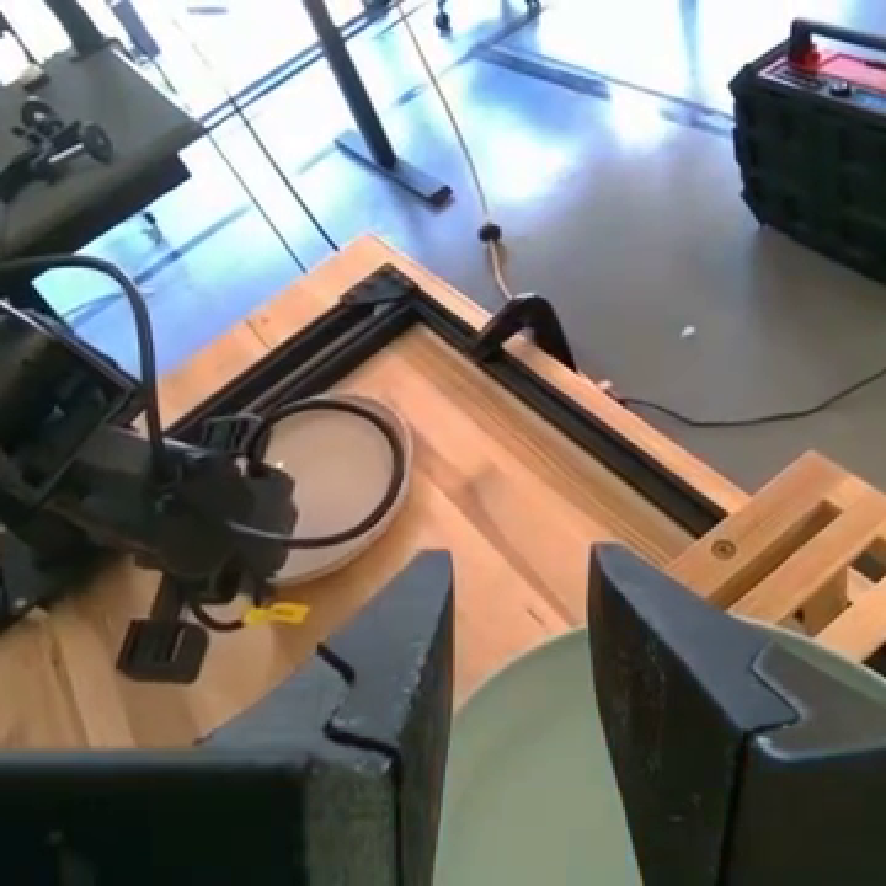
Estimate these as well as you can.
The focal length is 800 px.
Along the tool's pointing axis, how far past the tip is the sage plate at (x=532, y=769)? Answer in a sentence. The remaining forward travel before the fingers are even with the sage plate at (x=532, y=769) is 12.5 centimeters.
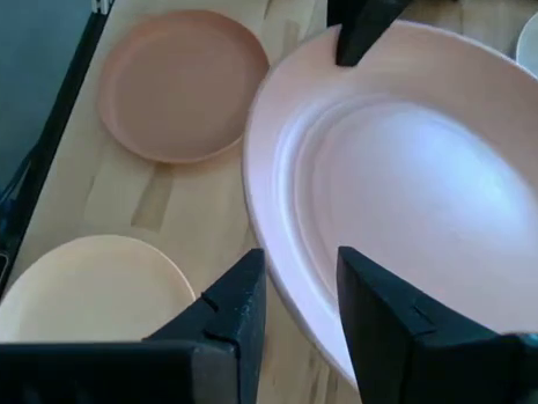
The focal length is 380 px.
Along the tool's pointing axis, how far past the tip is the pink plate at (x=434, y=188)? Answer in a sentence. The remaining forward travel before the fingers are even with the pink plate at (x=434, y=188) is 7.8 centimeters.
